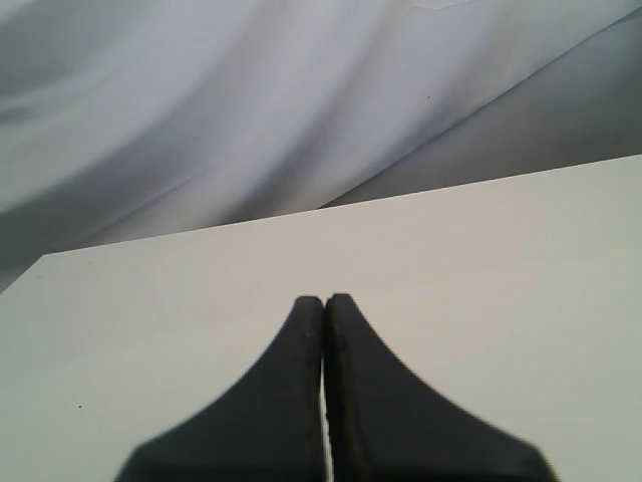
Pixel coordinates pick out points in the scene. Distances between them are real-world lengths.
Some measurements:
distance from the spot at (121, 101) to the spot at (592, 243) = 78 cm
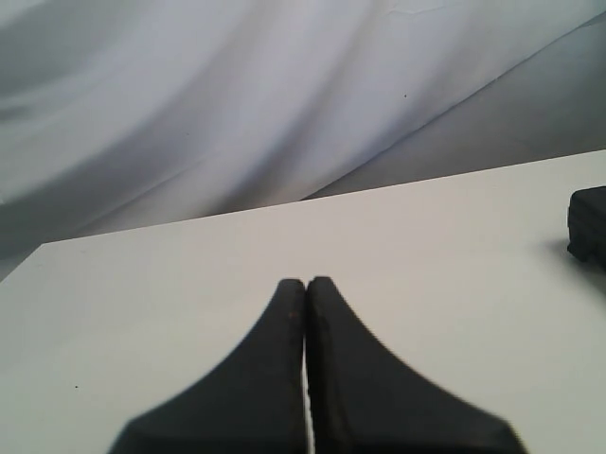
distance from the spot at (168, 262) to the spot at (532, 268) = 44 cm
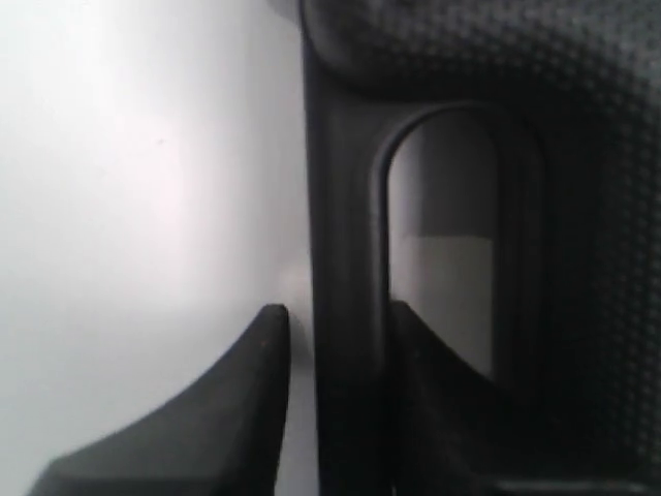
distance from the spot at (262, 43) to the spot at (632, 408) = 10 cm
